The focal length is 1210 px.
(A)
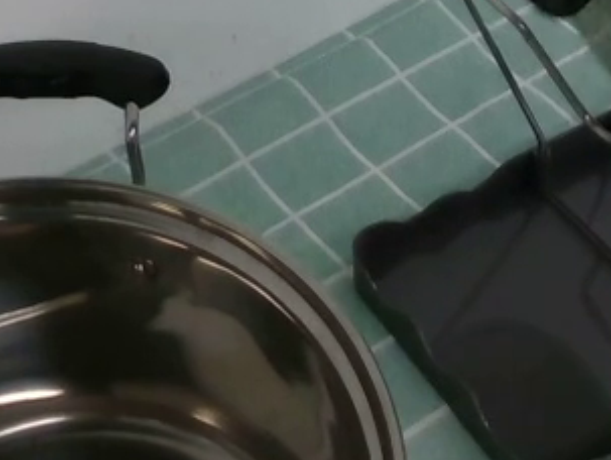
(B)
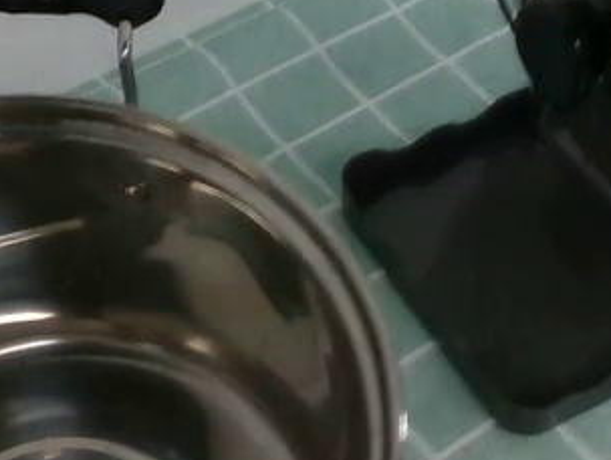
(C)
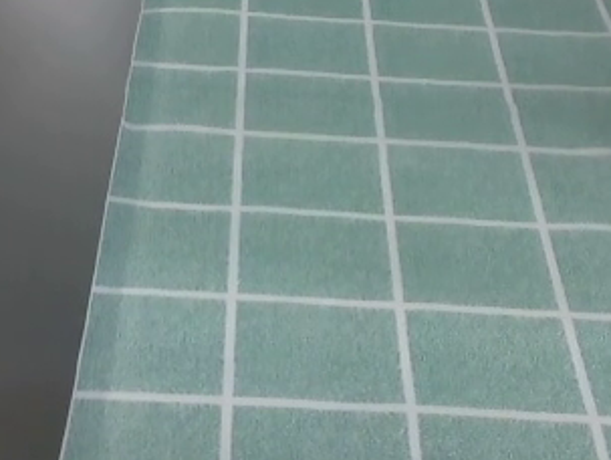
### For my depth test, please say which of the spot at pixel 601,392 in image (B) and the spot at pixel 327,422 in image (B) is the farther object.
spot at pixel 601,392 in image (B)

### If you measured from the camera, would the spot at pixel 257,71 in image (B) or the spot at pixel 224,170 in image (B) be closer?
spot at pixel 224,170 in image (B)

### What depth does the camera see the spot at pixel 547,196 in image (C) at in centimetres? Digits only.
40.4

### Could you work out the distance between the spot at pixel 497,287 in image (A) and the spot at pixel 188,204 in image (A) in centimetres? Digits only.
18.9

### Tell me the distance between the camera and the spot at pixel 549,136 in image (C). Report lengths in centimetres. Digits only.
43.2

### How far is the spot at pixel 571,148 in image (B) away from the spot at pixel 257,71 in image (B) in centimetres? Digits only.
15.7

